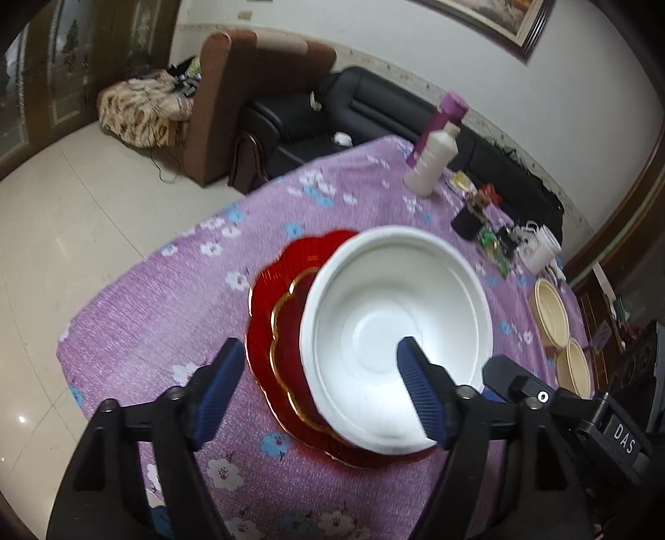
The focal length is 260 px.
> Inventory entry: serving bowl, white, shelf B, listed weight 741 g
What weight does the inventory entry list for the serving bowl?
741 g
> I need the actual distance from the point at column 468, row 222 to the spot at pixel column 324, row 77, not the on-screen one.
161.1 centimeters
> Which is farther from the spot the photo was taken from, the white plastic bottle at column 432, row 166 or the spot at pixel column 296, row 117?
The spot at pixel column 296, row 117
> Depth to the white foam bowl at column 395, row 332, please.
18.7 centimeters
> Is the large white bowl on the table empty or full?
The large white bowl is empty.
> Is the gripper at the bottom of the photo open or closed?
The gripper is open, with its two fingers spread apart.
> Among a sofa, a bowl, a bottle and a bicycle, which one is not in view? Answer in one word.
Bicycle
